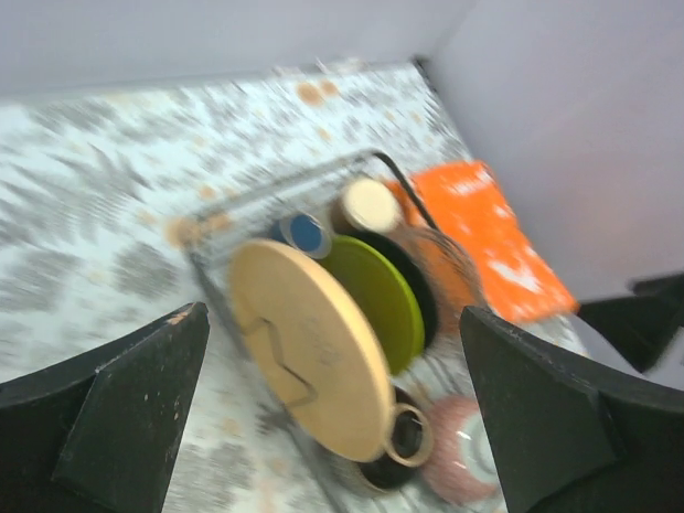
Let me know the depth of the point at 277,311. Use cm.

32.0cm

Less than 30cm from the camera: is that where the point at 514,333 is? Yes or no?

yes

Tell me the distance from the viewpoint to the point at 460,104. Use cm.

78.7cm

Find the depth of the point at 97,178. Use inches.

17.3in

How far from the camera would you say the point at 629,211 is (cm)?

62.9cm

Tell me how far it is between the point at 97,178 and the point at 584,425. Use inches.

18.9in

